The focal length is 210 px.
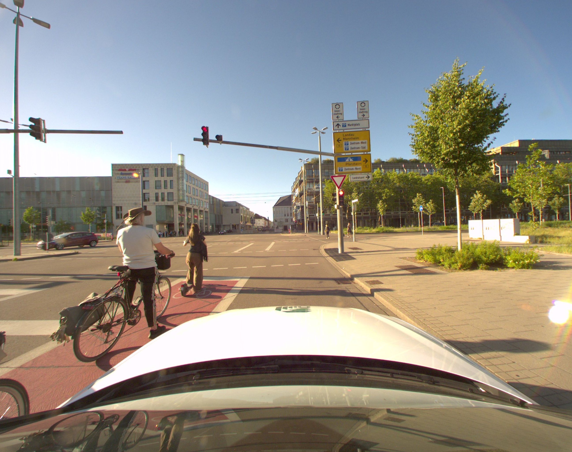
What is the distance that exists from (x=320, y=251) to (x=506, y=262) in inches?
293

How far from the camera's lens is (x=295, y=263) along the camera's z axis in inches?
342

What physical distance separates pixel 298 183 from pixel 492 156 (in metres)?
63.9

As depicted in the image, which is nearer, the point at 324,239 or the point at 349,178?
the point at 349,178

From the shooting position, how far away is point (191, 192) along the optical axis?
7169 centimetres

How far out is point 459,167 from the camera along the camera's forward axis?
23.6 feet

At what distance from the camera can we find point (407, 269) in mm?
6523

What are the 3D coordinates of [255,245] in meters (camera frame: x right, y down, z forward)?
(-2.73, 1.65, 17.17)

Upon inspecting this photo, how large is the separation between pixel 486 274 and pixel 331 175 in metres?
7.56

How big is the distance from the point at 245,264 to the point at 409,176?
60.7 m

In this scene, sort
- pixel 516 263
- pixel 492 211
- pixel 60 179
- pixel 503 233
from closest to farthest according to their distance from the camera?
pixel 516 263 → pixel 503 233 → pixel 60 179 → pixel 492 211

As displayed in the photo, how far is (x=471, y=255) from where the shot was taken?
257 inches

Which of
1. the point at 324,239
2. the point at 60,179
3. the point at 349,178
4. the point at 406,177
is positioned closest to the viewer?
the point at 349,178

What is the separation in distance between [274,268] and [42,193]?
8543 cm

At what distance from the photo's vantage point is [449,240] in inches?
606

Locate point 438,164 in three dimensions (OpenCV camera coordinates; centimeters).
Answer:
(510, -204, 735)

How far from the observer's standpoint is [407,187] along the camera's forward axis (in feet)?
223

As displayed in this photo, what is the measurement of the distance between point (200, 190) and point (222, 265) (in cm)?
7869

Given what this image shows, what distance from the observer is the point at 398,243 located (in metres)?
14.3

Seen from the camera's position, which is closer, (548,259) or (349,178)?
(548,259)

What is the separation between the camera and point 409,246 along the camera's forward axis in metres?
12.4

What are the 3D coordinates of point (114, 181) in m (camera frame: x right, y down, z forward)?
(-49.38, -11.99, 60.32)

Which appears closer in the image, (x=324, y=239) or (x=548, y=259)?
(x=548, y=259)
